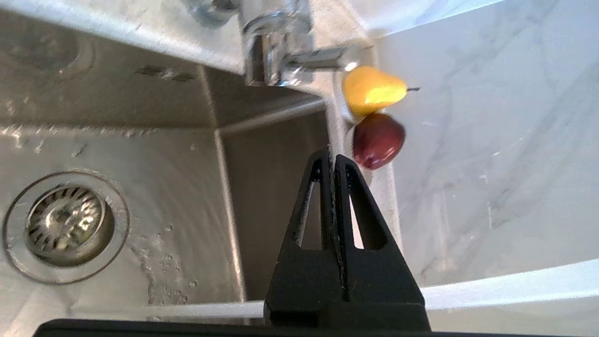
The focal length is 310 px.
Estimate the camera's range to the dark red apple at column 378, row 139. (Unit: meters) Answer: 0.472 meters
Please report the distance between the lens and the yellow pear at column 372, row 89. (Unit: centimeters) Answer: 48.0 centimeters
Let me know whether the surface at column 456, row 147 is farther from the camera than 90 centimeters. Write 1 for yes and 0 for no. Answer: 0
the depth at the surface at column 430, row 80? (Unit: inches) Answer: 20.6 inches
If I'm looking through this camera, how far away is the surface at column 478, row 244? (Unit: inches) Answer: 19.8 inches
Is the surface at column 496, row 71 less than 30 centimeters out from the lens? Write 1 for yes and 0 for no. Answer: 0
